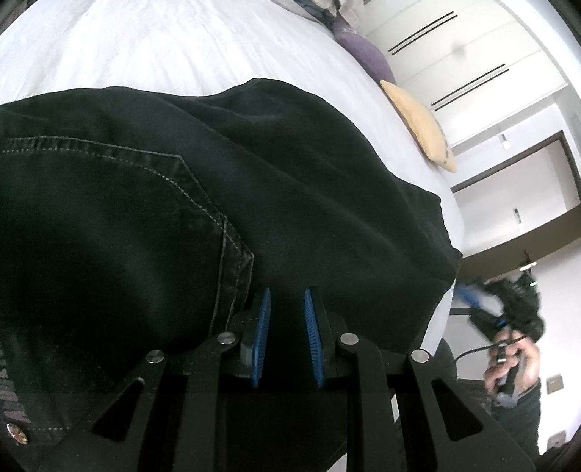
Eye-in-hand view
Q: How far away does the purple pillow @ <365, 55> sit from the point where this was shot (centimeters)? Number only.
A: 80.5
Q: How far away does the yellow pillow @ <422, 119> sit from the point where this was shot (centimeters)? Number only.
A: 71.8
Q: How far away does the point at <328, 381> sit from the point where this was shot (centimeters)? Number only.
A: 6.1
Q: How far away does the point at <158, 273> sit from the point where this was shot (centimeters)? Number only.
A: 8.7
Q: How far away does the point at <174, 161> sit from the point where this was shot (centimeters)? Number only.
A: 10.1
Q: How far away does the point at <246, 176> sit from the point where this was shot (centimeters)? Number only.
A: 12.9
